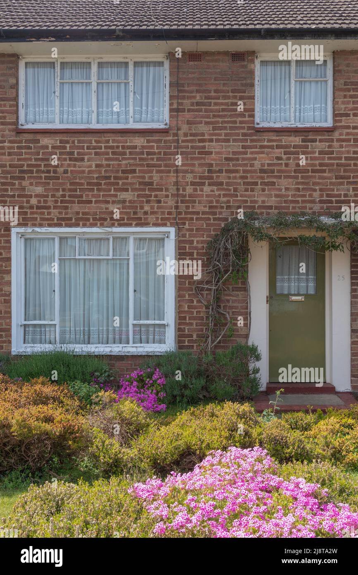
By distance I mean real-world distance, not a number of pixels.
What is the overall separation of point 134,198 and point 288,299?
308 centimetres

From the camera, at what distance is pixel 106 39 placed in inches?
297

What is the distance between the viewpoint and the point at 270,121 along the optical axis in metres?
7.90

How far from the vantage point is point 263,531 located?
3020 millimetres

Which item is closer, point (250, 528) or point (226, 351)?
point (250, 528)

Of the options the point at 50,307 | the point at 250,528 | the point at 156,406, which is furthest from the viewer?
the point at 50,307

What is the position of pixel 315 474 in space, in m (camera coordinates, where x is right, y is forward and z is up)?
(1.15, 4.04, -1.57)

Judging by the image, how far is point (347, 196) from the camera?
25.4 feet

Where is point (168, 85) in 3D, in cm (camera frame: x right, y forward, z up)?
(-18, 791, 334)

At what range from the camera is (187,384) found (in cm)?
720

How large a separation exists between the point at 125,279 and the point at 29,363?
2.03 m

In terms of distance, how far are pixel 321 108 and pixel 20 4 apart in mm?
5935

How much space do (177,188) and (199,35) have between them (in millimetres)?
2335

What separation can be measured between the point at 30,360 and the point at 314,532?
214 inches

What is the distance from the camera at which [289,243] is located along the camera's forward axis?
8203mm

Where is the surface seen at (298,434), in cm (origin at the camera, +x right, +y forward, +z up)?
(120, 484, -148)

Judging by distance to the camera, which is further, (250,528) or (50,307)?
(50,307)

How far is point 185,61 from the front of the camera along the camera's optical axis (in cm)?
786

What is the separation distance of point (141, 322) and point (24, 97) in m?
4.25

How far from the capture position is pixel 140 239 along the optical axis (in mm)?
7992

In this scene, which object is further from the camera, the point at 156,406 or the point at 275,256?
the point at 275,256

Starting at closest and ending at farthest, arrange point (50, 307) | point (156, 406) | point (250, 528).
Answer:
1. point (250, 528)
2. point (156, 406)
3. point (50, 307)

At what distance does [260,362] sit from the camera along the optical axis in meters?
7.91
